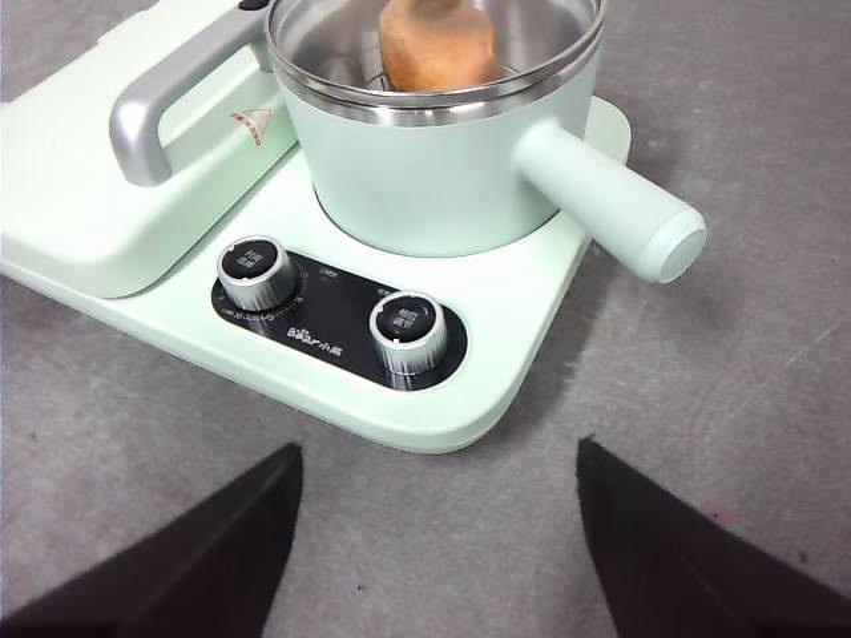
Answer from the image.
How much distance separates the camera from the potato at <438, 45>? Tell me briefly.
Approximately 11.0 in.
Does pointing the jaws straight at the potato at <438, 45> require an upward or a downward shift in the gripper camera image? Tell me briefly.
Up, in the image.
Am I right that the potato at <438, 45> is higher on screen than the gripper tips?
Yes.
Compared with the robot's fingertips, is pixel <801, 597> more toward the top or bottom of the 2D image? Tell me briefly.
Pixel <801, 597> is nearer the bottom of the 2D image than the robot's fingertips.
